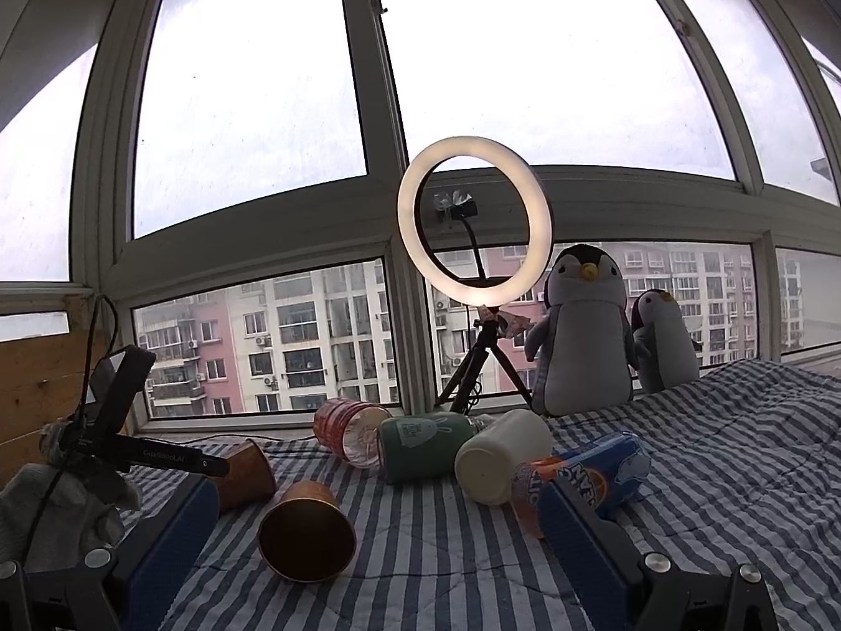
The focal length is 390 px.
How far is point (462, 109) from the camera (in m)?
0.644
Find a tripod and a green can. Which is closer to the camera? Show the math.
Tripod: pixel (486, 341), depth ≈ 58.9 cm
Green can: pixel (417, 447), depth ≈ 41.9 cm
Compare the depths: 41.9 < 58.9
Closer to the camera: green can
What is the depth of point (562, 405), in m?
0.573
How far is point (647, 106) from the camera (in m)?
0.566
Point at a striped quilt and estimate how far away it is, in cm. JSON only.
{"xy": [455, 630], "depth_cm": 19.6}
